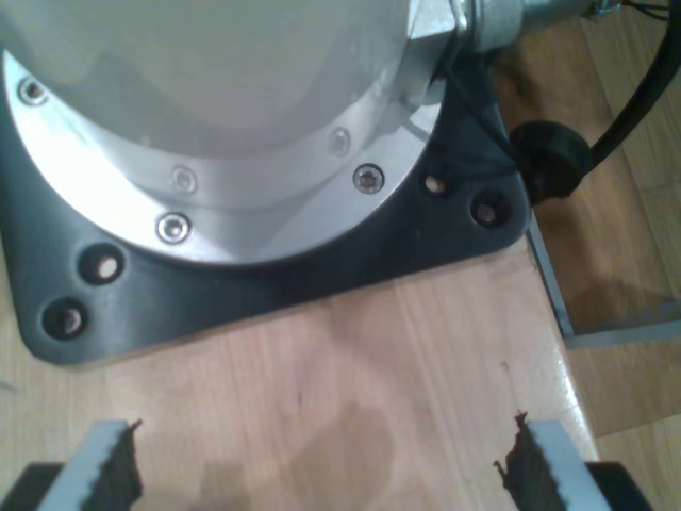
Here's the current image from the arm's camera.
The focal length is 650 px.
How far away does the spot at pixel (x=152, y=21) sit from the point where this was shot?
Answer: 68 mm
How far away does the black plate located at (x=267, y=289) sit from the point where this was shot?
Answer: 170 mm
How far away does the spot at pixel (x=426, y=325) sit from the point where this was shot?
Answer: 189 mm
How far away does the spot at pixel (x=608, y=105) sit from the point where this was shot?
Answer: 994 mm
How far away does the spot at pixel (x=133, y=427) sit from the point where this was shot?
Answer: 180 mm
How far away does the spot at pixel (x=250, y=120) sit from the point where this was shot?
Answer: 95 mm
